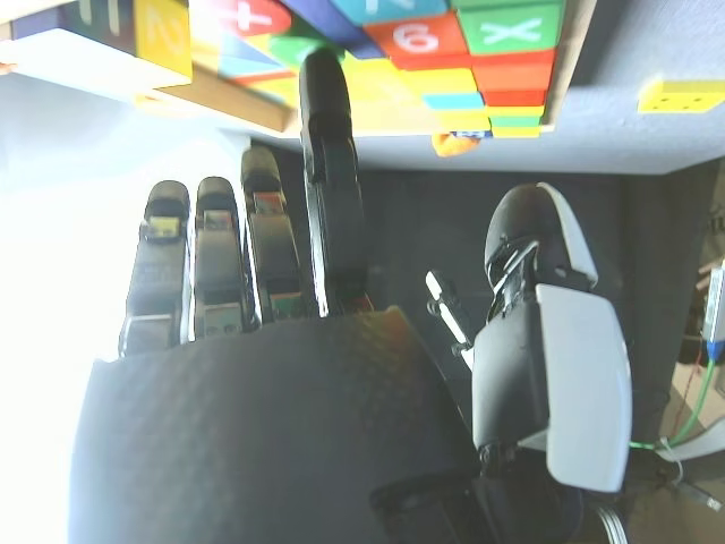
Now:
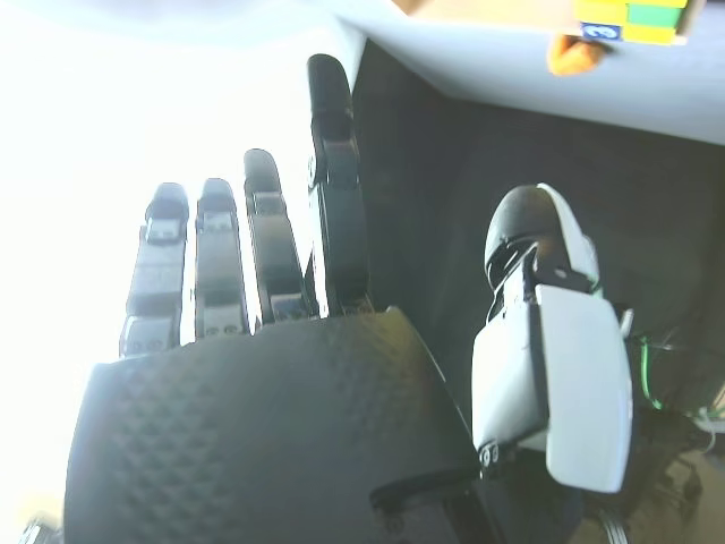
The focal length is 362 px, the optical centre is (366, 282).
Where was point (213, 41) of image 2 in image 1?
[79, 179]
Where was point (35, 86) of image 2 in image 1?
out of view
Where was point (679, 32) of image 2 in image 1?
[546, 123]
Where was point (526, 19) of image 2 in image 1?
[396, 125]
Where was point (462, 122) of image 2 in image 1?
[371, 191]
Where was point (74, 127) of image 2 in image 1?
out of view
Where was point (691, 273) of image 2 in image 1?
[616, 284]
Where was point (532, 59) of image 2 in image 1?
[419, 139]
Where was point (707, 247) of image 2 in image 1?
[622, 257]
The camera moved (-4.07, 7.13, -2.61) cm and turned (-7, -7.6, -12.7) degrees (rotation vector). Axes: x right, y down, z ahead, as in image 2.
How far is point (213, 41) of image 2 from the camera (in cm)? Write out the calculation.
Same point in image 1: (79, 179)
Lens distortion: too large to triangulate
Depth by eye ≈ 42.4 cm
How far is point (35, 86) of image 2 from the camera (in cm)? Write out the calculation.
Same point in image 1: out of view, so can't triangulate
Depth by eye ≈ 35.8 cm
